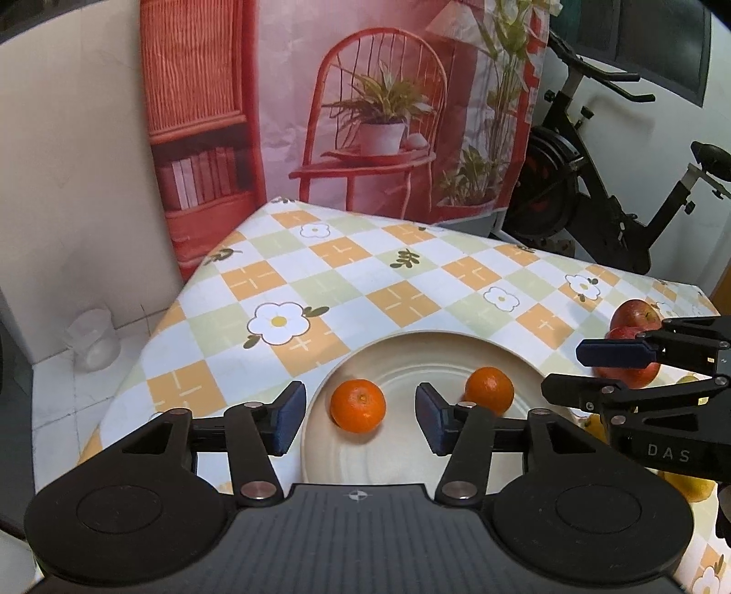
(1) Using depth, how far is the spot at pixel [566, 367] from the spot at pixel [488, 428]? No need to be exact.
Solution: 26 centimetres.
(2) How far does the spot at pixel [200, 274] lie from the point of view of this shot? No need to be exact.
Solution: 35 centimetres.
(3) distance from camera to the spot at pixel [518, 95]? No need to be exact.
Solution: 92 centimetres.
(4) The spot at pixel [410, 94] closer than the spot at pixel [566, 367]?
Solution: No.
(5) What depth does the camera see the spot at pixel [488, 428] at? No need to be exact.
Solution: 9 centimetres.
